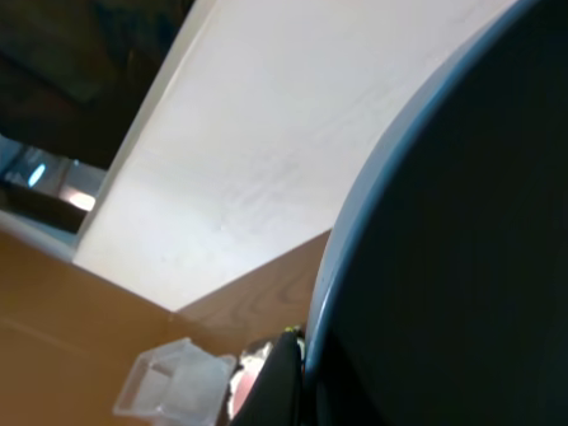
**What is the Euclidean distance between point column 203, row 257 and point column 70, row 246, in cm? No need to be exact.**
They're about 52 cm apart.

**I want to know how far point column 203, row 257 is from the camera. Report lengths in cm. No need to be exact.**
Close to 100 cm.

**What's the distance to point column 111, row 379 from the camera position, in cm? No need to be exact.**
Maybe 123 cm.

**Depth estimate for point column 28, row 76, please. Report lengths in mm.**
I'd estimate 1453 mm.

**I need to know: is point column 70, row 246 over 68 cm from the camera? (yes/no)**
yes

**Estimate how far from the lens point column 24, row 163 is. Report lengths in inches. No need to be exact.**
44 in.

